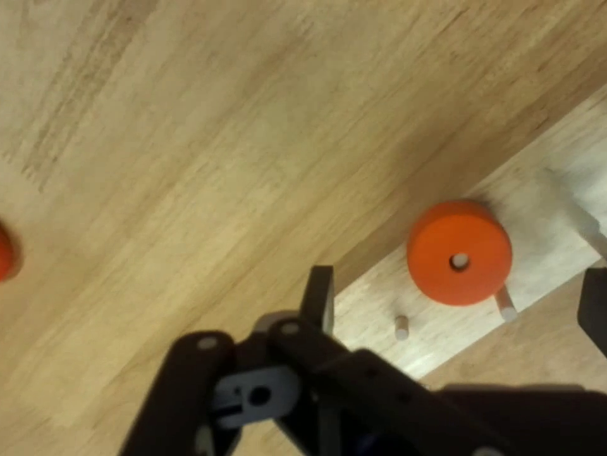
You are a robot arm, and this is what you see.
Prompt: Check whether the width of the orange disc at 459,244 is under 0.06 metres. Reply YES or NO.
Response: YES

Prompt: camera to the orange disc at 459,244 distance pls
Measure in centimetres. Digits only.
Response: 16.5

